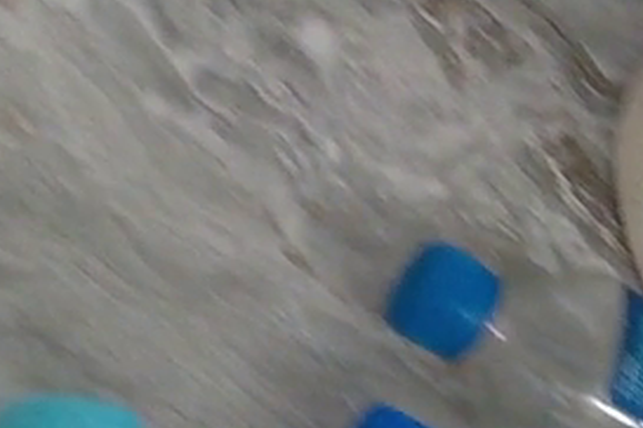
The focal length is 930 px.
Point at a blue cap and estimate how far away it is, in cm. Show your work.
Position in the image: (443, 299)
Edge pixels: (418, 345), (469, 254)
Apparent size = sqrt((469 - 418)**2 + (345 - 254)**2) = 104 px
Real size ~ 3.0 cm
Distance = focal length * real size / apparent size = 930 * 3.0 / 104 = 26.8 cm
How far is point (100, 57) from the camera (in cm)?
30.1
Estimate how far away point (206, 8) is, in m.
0.327
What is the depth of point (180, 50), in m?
0.314
